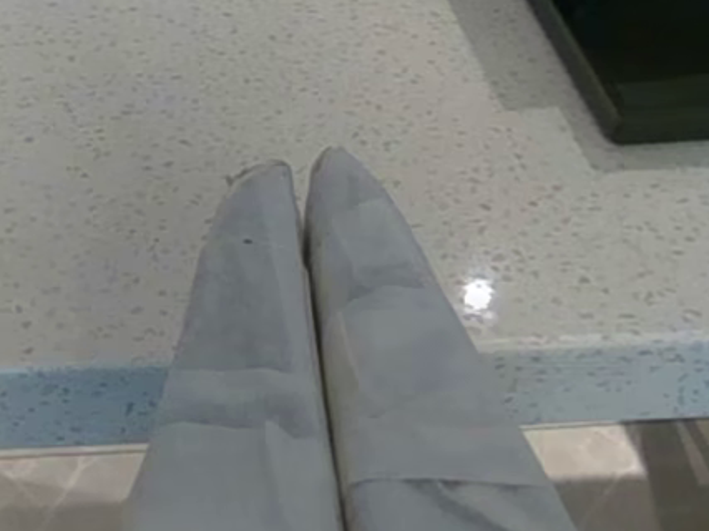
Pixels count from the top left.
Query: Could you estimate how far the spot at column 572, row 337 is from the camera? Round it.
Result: 33 centimeters
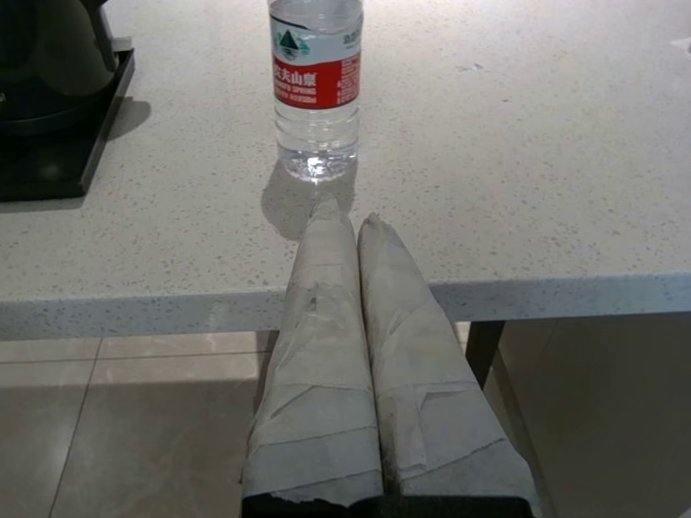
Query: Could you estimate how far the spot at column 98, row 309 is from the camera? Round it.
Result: 30 centimeters
